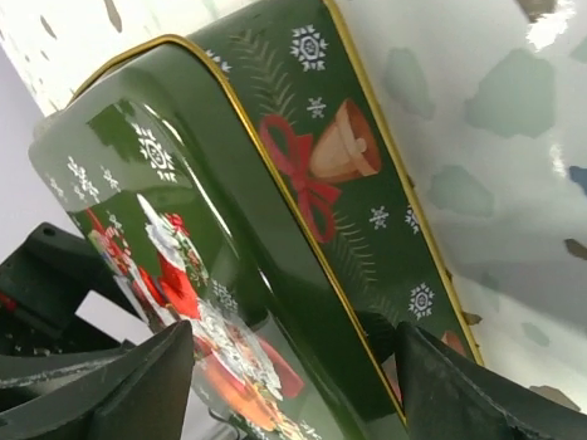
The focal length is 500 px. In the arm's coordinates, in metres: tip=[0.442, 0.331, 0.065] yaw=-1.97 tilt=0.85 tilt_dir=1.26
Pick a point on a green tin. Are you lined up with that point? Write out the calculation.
Green tin: pixel (221, 161)
Going straight down, the gripper lands at: (293, 332)
Offset right in the picture ≈ -0.019 m
Offset up in the picture ≈ 0.056 m
Picture right, in the arm's axes = (cos(yaw), sin(yaw)) = (cos(-1.97), sin(-1.97)) = (-0.389, -0.921)
Picture up, in the arm's axes = (-sin(yaw), cos(yaw)) = (0.921, -0.389)
Move = offset right · picture right + offset up · picture up = -0.019 · (-0.389, -0.921) + 0.056 · (0.921, -0.389) = (0.059, -0.004) m
Target = tip + move = (0.442, 0.331) + (0.059, -0.004) = (0.501, 0.327) m
Length of the move = √(0.059² + (-0.004)²) = 0.059 m
Lined up (within 0.02 m)? 0.059 ≥ 0.02, so no
